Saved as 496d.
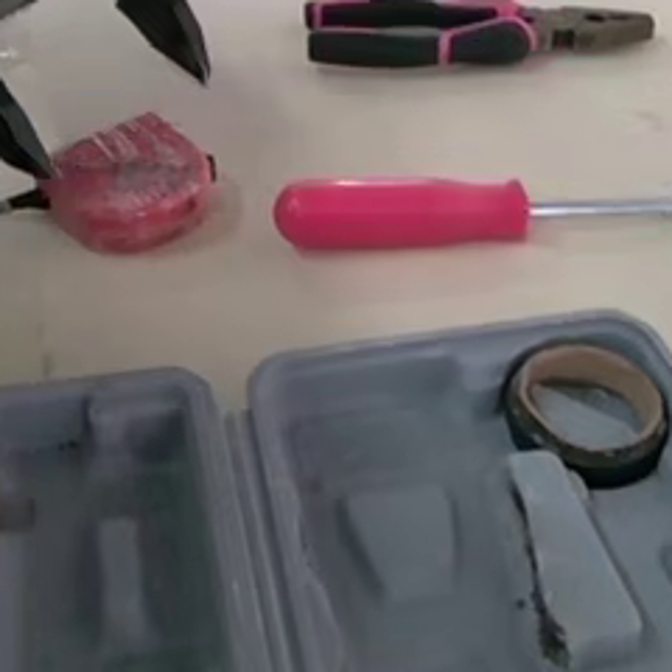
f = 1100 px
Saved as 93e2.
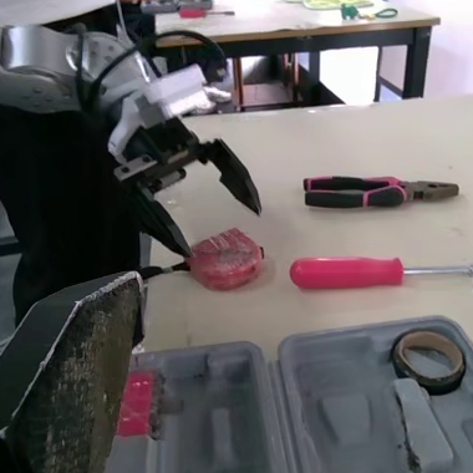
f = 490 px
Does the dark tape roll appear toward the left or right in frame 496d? Right.
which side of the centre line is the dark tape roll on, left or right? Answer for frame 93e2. Right.
